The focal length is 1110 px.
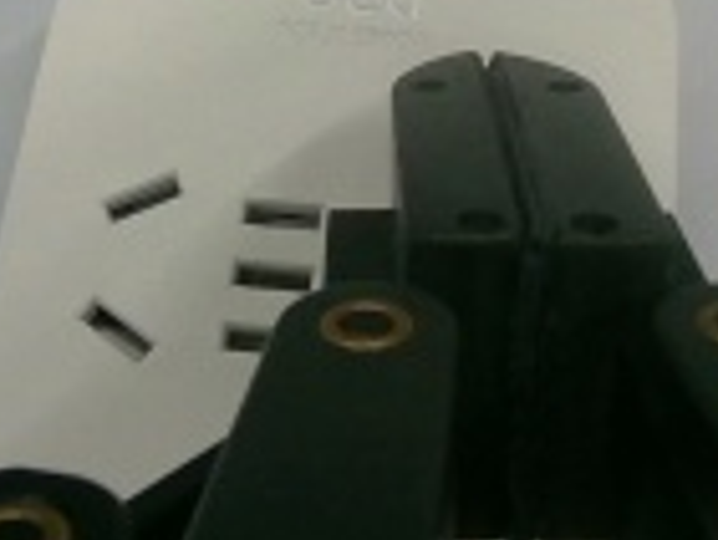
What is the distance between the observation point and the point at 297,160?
11.7 centimetres

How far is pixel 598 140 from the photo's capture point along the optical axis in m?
0.093

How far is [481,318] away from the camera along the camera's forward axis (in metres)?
0.083

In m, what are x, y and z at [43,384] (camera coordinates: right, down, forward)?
(-0.031, 0.011, 0.112)

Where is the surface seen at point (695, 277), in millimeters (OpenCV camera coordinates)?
(26, 1, 85)

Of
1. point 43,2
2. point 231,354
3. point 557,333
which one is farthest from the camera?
point 43,2

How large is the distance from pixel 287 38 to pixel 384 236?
0.113ft

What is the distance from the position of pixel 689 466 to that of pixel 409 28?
6.5 cm

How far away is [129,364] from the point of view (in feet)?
0.367

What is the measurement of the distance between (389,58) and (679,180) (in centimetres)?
4.8

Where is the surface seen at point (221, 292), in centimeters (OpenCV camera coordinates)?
(-1.4, 0.2, 11.3)

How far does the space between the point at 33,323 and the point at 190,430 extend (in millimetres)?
20

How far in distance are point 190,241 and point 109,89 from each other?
0.067 ft

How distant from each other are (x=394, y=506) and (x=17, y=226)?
0.070 m

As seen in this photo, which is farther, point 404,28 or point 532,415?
point 404,28

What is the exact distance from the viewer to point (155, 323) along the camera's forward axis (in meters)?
0.113

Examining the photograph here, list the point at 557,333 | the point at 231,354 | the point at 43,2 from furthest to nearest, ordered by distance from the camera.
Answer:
the point at 43,2
the point at 231,354
the point at 557,333

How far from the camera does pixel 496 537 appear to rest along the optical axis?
8.8cm

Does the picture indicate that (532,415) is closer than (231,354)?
Yes

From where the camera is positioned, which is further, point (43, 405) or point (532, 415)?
point (43, 405)

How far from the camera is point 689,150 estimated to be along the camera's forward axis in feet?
0.479

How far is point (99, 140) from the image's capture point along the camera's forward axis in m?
0.120

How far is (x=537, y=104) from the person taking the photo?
0.099 m
